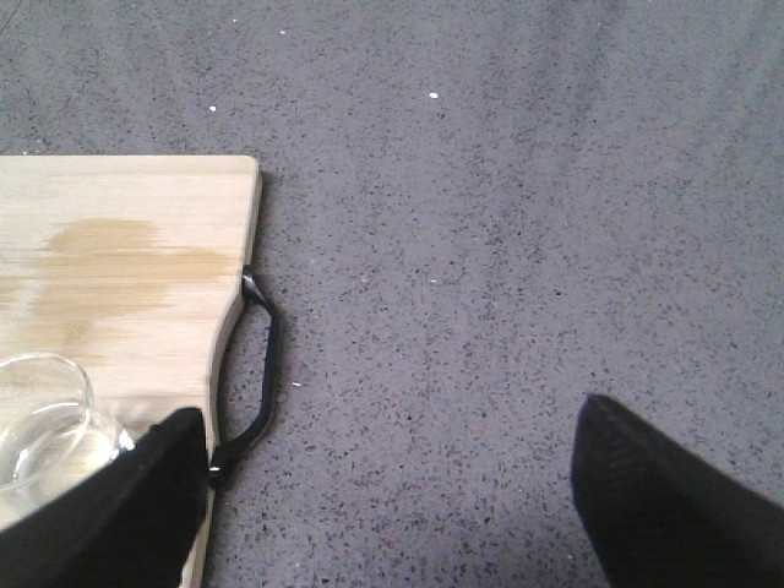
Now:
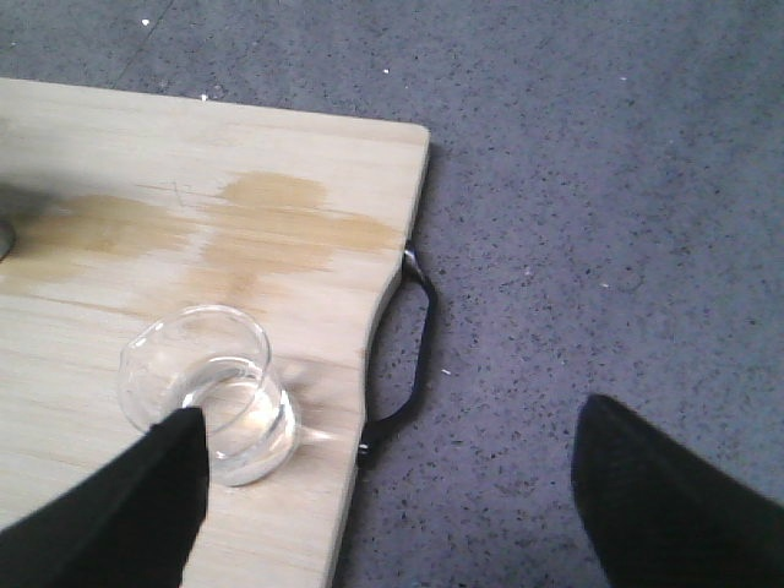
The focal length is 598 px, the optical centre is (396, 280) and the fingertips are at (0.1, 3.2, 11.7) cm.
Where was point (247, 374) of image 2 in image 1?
[88, 421]
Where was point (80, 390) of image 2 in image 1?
out of view
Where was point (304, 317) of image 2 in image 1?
[144, 355]
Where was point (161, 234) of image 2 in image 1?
out of view
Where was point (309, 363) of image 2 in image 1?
[152, 398]
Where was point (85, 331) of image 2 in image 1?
out of view
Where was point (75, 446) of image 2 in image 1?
out of view
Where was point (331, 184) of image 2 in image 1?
[162, 222]
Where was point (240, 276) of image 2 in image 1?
[74, 325]
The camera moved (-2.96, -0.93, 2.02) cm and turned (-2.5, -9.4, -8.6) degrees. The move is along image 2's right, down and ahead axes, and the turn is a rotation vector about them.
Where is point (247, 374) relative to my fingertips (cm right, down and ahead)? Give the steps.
Same point in image 1: (88, 421)
Lens distortion: small
With the camera's turn undone = (88, 421) rotated by (2.5, 9.4, 8.6) degrees = (191, 348)
Disparity in x = 191 - 247 = -56 px
Pixels from centre = 191 - 396 = -205 px
Depth = (focal length * move right - pixels from centre * move ahead) / disparity = (598 * (-2.96) - (-205) * 2.02) / (-56) = (-1770.08 - (-414.1)) / (-56) = -1355.98 / (-56) = 24.2 cm
Right of the camera = (x - centre x) * depth / focal length = (247 - 396) * 24.2 / 598 = -6.0 cm
Down from the camera = (y - centre y) * depth / focal length = (374 - 280) * 24.2 / 598 = 3.8 cm
Offset = (right, down, depth) - fingertips = (-6.0, 3.8, 24.2) - (0.1, 3.2, 11.7) = (-6.1, 0.6, 12.5) cm
Between the fingers? no
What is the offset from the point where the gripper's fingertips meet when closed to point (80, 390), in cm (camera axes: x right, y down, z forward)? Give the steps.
Same point in image 1: out of view, so can't triangulate
Depth ~ 25.5 cm
Right of the camera ~ -13.3 cm
Down from the camera ~ 4.6 cm
Offset = (right, down, depth) - fingertips = (-13.3, 4.6, 25.5) - (0.1, 3.2, 11.7) = (-13.4, 1.4, 13.8) cm
Between the fingers? no
